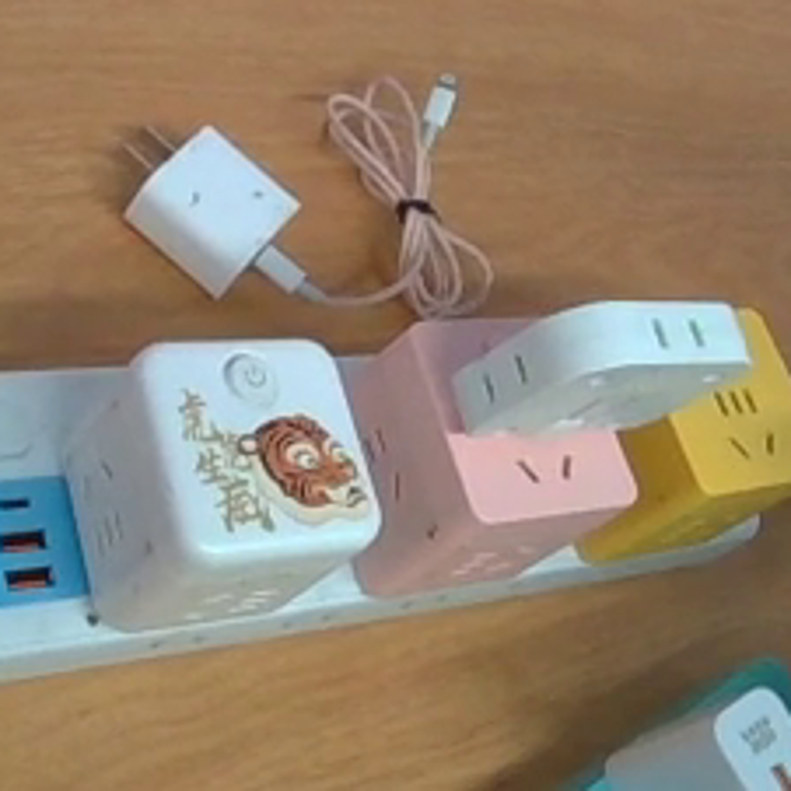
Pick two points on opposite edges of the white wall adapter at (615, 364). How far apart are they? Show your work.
Real span: about 7.1 cm
Opposite edges: (455, 372), (745, 359)
Span in the image = sqrt((745 - 455)^2 + (372 - 359)^2) = 290 px
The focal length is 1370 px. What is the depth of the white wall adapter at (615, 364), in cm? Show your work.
Distance from the camera = focal length * real span / span in the image = 1370 * 7.1 / 290 = 33.5 cm
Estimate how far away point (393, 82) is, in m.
0.54
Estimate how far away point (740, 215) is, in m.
0.62
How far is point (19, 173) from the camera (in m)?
0.45
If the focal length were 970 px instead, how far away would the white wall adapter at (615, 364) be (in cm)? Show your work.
Distance from the camera = focal length * real span / span in the image = 970 * 7.1 / 290 = 23.7 cm
